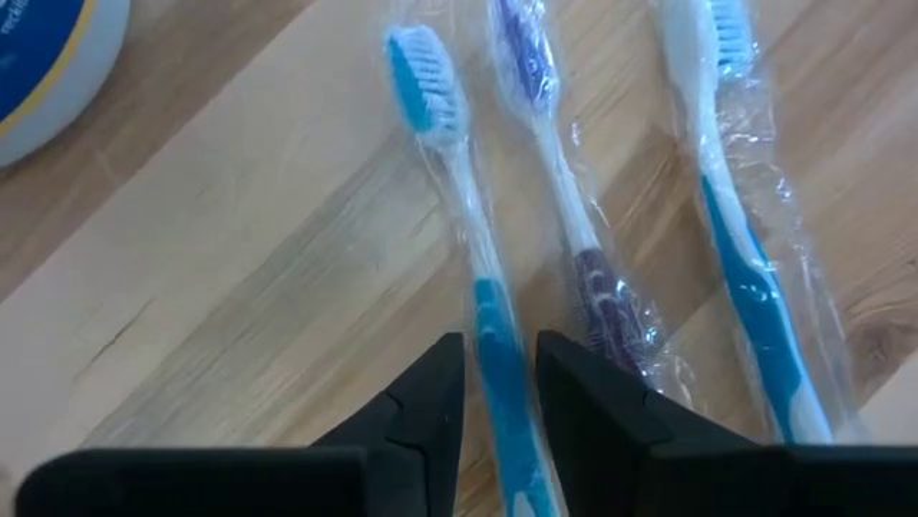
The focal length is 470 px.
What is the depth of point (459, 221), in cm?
11.9
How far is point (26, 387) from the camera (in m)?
0.120
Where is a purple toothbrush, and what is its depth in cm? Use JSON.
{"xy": [521, 49], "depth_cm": 12.0}
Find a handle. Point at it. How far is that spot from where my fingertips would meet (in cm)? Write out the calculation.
Where the fingertips would meet: pixel (505, 344), depth ≈ 11.0 cm
Handle: pixel (527, 488), depth ≈ 10.9 cm
Ahead = object depth - fingertip depth = 10.9 - 11.0 = -0.1 cm
Right of the fingertips ≈ 0.5 cm
Down from the fingertips ≈ 3.4 cm
Straight-line distance = sqrt(ahead^2 + right^2 + down^2) = sqrt((-0.1)^2 + 0.5^2 + 3.4^2) = 3.4 cm
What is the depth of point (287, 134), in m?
0.123
